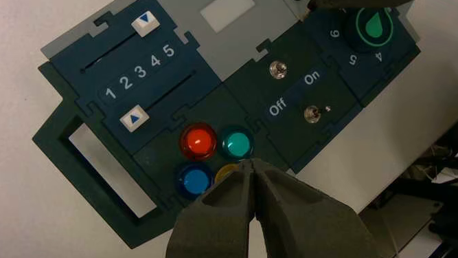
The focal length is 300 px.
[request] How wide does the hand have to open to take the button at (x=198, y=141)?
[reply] 31 millimeters
